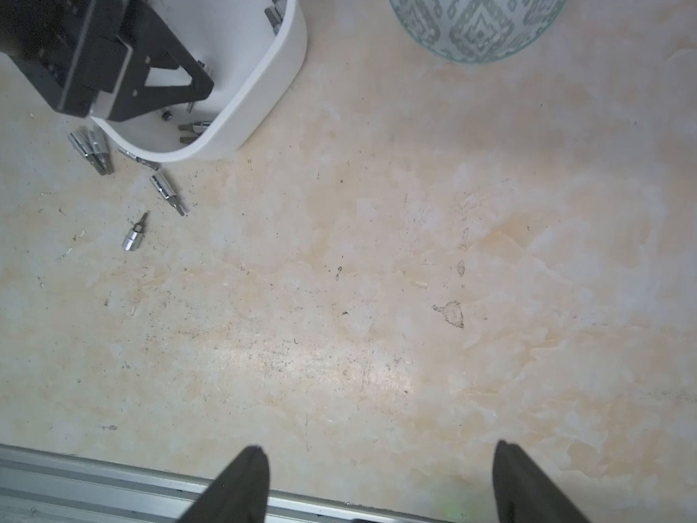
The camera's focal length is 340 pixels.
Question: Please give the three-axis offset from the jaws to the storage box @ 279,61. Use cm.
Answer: The move is 7.1 cm to the left, 9.6 cm up and 19.3 cm forward.

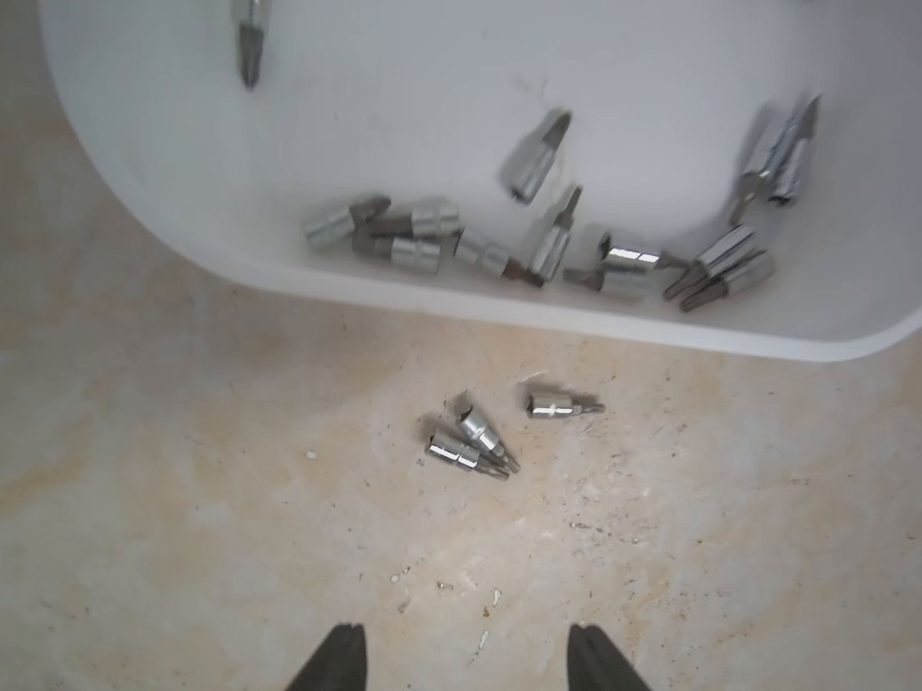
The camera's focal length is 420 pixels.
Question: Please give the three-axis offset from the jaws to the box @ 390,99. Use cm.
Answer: The move is 2.1 cm to the left, 10.7 cm up and 11.7 cm forward.

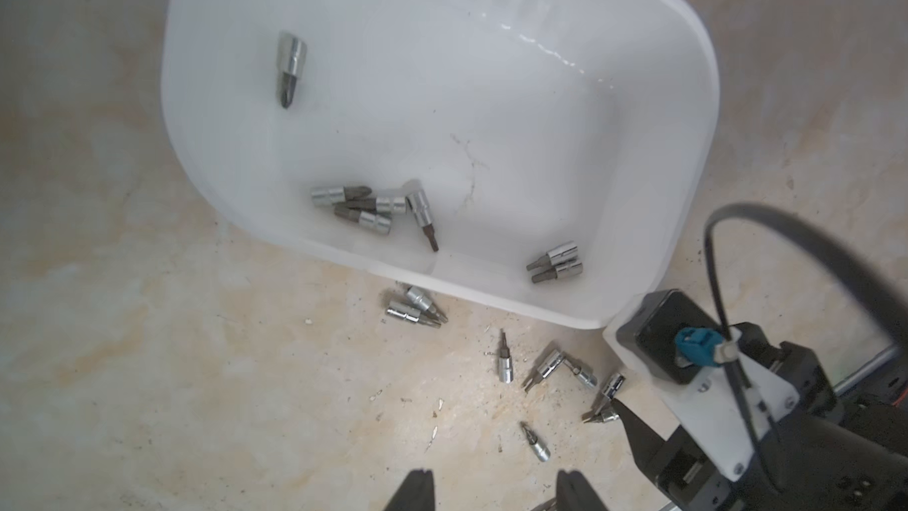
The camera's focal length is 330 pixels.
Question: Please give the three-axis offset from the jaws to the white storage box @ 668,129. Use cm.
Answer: The move is 11.2 cm to the right, 7.5 cm up and 15.5 cm forward.

